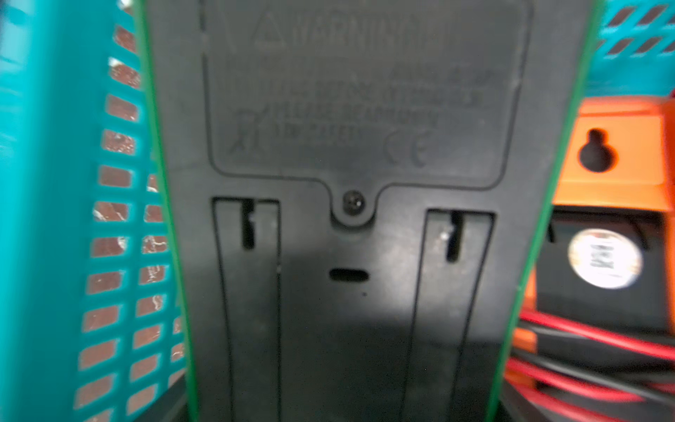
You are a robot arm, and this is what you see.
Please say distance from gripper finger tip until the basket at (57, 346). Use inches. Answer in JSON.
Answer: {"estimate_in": 3.3}
